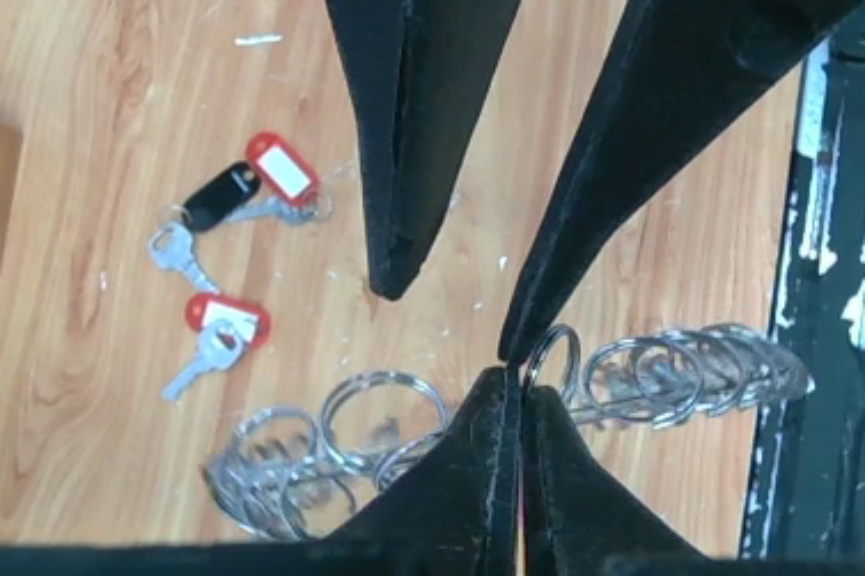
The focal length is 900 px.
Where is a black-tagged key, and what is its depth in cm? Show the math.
Position in the image: (237, 184)
Edges: (185, 224), (255, 172)
Span in pixels = sqrt((255 - 185)^2 + (224 - 172)^2) = 87 px
Real span ≈ 4.7 cm
Depth = focal length * real span / span in pixels = 900 * 4.7 / 87 = 48.6 cm
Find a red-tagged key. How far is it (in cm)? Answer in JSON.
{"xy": [271, 157], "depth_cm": 48.1}
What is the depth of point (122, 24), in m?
0.506
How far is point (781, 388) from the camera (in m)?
0.439
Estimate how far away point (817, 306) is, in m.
0.448
